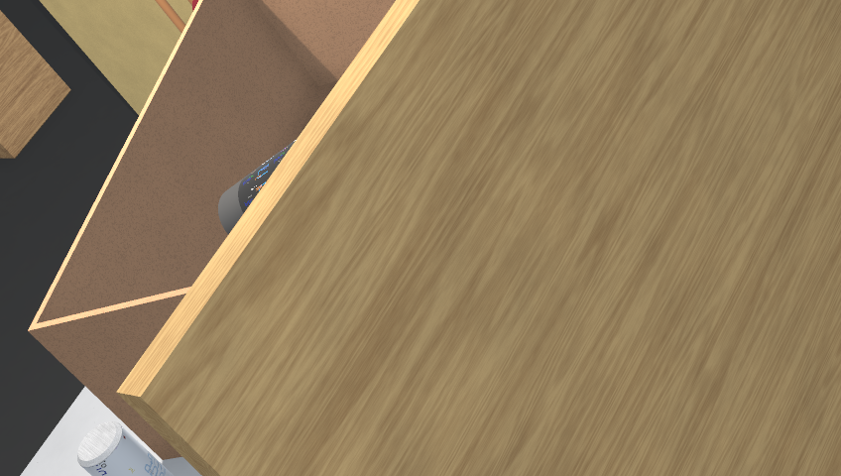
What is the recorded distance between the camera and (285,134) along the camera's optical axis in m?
1.90

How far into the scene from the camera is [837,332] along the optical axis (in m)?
1.20

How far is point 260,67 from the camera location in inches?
73.95

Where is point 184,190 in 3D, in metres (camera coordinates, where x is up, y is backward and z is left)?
(0.053, -1.710, 0.266)

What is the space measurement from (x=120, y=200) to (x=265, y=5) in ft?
1.30

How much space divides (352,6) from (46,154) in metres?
2.54

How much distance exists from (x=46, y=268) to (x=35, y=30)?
1435 mm

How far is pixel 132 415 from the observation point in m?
1.55

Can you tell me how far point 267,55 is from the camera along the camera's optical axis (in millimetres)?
1896

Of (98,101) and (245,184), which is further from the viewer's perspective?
(98,101)

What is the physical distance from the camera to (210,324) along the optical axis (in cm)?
74.9

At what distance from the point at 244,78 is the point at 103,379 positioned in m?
0.48

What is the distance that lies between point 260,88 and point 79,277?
0.42 meters

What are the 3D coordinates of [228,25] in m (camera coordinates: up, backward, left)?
(0.259, -1.841, 0.234)

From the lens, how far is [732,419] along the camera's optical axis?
3.595ft

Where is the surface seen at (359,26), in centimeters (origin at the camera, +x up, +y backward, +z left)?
(26.4, -188.6, 7.6)

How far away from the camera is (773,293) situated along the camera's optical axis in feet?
3.70

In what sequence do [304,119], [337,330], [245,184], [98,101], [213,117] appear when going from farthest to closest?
[98,101] → [304,119] → [213,117] → [245,184] → [337,330]

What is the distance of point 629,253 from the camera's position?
997mm

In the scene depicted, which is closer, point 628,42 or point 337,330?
point 337,330

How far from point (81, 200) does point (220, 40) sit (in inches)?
85.77

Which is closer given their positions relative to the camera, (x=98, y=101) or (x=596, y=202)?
(x=596, y=202)

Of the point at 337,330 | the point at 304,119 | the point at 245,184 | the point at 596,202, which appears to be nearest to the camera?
the point at 337,330
